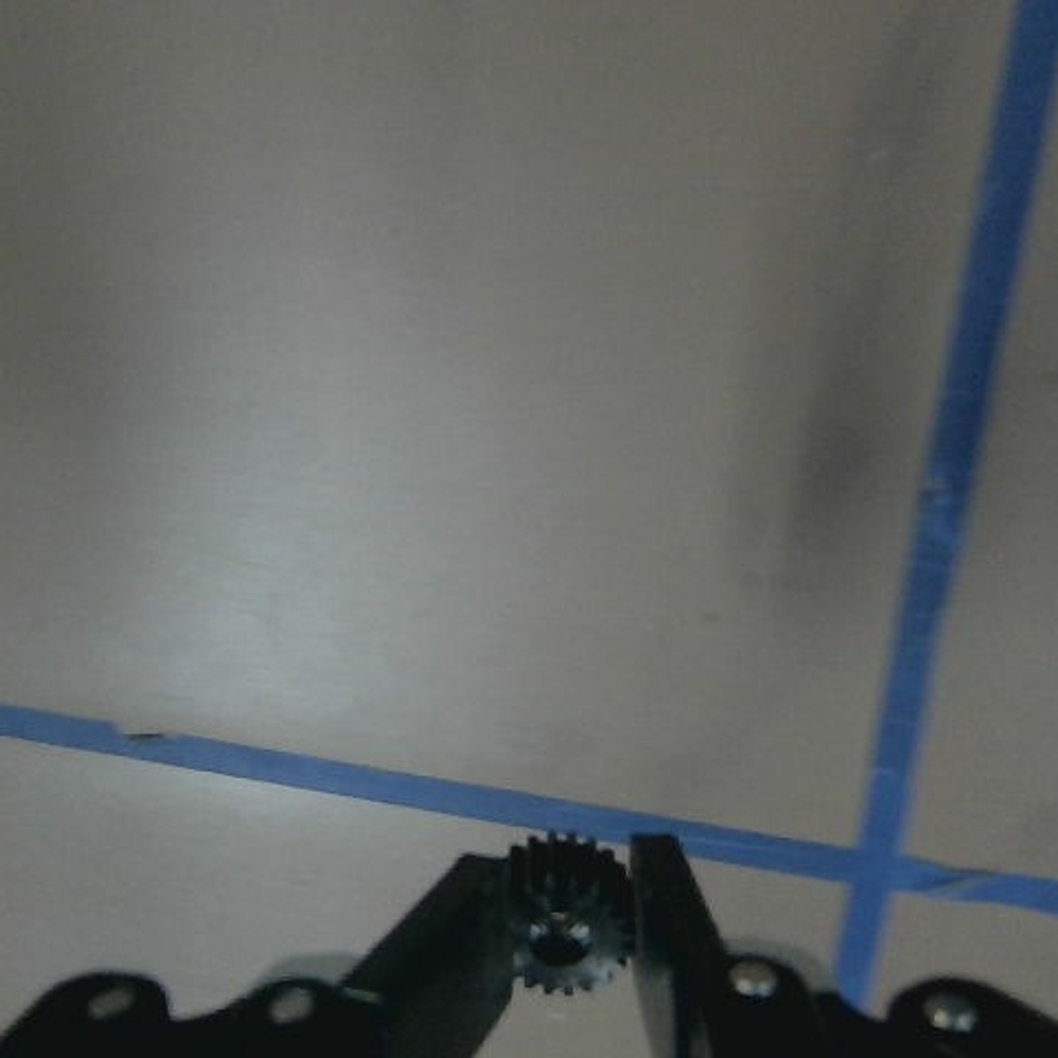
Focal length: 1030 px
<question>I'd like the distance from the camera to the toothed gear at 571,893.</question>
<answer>0.143 metres</answer>
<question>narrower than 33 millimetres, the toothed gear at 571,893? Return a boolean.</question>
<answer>true</answer>
